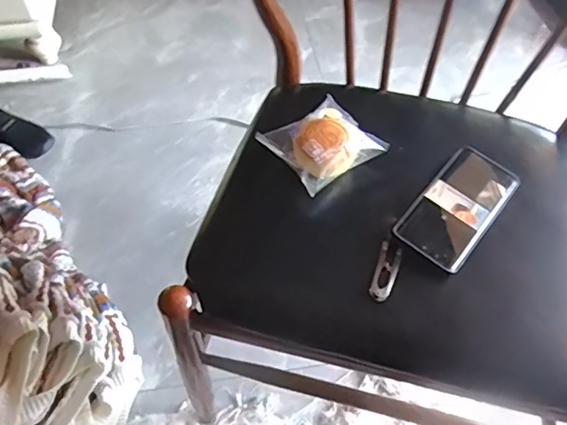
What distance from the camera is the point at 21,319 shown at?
0.769 m

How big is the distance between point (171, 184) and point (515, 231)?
737 millimetres

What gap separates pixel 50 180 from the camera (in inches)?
42.80

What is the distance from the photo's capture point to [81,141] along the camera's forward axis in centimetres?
116.6

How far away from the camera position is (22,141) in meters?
1.112

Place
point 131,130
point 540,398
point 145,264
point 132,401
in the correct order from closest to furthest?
1. point 540,398
2. point 132,401
3. point 145,264
4. point 131,130

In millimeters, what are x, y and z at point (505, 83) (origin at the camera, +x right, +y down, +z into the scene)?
(566, -328, 1363)

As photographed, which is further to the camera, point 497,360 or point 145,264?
point 145,264

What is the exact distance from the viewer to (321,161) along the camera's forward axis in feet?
1.870

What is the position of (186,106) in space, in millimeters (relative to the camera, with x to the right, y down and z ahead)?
(-226, -246, 1241)

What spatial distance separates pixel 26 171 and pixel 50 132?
122 millimetres

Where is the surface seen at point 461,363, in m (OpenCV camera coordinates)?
(0.180, 0.153, 0.539)

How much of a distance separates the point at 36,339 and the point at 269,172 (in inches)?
17.22

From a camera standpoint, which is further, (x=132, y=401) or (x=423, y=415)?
(x=132, y=401)

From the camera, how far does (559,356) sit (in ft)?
1.724

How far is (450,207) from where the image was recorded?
57.1cm

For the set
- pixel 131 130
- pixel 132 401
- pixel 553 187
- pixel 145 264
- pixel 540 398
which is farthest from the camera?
pixel 131 130

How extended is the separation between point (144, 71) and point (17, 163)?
0.381 m

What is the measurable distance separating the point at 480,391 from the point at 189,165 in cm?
78.1

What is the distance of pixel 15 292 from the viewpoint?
2.660 feet

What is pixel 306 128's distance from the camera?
589mm

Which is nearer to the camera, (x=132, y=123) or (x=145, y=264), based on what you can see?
(x=145, y=264)

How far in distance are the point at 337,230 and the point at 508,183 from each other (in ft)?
0.644
